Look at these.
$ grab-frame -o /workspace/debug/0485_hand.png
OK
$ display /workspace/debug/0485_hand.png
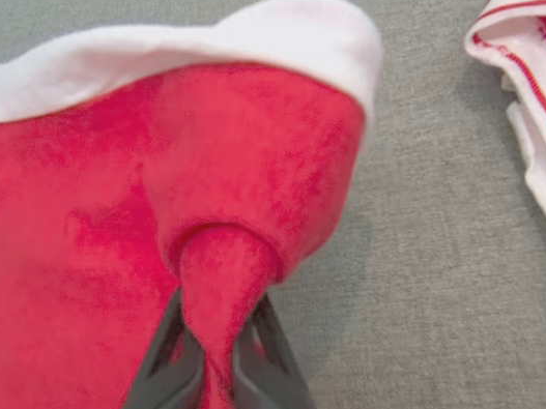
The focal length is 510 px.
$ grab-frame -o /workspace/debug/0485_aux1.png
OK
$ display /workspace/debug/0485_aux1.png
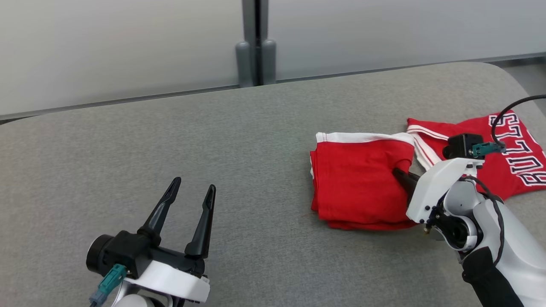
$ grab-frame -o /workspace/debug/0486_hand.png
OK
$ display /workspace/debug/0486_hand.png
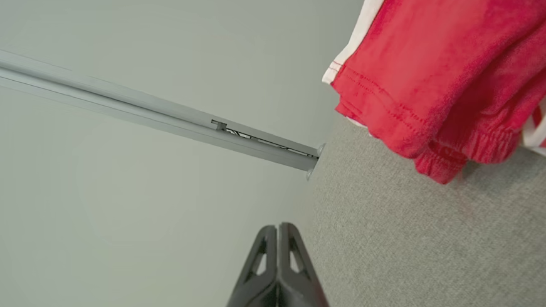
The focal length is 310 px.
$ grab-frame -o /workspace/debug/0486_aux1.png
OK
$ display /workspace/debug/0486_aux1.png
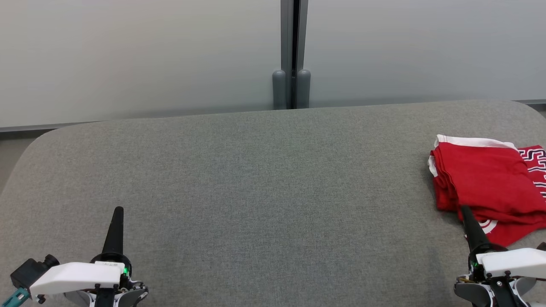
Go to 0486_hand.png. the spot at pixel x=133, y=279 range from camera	819 millimeters
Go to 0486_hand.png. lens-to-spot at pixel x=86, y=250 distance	782 millimeters
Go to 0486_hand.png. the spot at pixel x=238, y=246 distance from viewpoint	819 millimeters
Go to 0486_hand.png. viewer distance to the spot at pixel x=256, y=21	669 millimeters
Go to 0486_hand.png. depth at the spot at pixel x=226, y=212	787 millimeters
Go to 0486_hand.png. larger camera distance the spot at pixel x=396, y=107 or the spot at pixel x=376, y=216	the spot at pixel x=376, y=216
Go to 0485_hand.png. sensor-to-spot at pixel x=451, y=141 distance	183 millimeters
